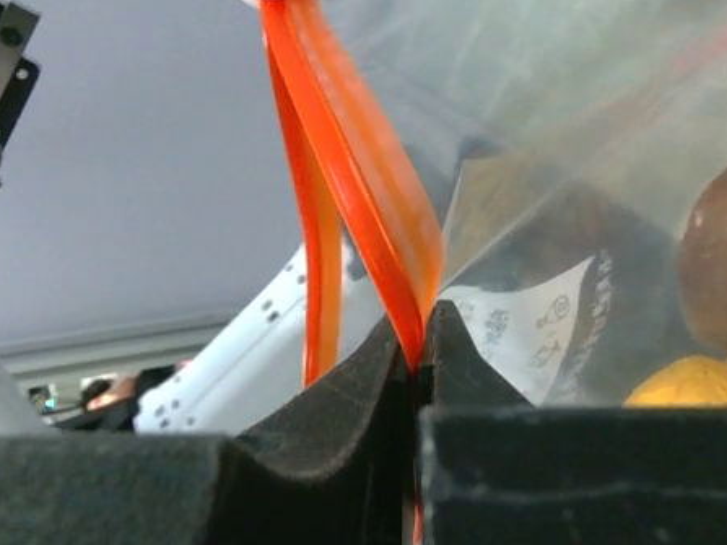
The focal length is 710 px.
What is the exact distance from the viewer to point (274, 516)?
43 millimetres

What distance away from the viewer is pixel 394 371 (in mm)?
104

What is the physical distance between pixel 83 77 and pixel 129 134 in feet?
0.198

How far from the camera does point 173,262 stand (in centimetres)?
71.5

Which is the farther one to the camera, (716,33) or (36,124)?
(36,124)

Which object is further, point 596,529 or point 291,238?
point 291,238

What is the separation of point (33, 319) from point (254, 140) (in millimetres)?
255

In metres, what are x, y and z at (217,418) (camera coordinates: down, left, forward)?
(0.090, 0.089, 0.460)

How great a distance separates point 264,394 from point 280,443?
0.381 meters

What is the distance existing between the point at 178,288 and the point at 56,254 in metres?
0.118

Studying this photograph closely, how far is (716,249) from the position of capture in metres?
0.256

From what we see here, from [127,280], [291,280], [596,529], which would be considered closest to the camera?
[596,529]

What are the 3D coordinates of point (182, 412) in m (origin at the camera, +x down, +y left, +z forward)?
(0.088, 0.112, 0.470)

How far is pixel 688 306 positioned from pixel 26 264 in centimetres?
57.0

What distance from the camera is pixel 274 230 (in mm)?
752

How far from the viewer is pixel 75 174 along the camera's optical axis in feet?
2.060

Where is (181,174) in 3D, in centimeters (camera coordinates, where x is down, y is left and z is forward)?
(-9.1, 16.5, 67.1)

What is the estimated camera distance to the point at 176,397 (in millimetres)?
477

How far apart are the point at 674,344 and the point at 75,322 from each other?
23.10 inches

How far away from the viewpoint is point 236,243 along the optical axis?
0.738m

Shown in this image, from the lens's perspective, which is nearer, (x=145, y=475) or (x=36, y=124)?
(x=145, y=475)

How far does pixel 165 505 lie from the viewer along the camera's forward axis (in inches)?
1.32

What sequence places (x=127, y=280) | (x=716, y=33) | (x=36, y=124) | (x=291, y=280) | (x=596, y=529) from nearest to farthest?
1. (x=596, y=529)
2. (x=716, y=33)
3. (x=291, y=280)
4. (x=36, y=124)
5. (x=127, y=280)
